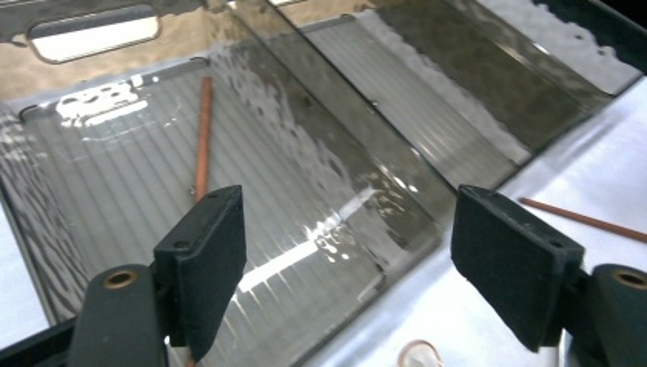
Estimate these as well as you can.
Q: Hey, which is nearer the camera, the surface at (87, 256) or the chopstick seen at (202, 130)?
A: The surface at (87, 256)
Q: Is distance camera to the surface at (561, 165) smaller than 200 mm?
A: No
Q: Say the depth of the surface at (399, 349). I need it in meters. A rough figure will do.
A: About 0.20 m
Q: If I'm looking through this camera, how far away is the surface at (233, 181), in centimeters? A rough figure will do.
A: About 24 cm
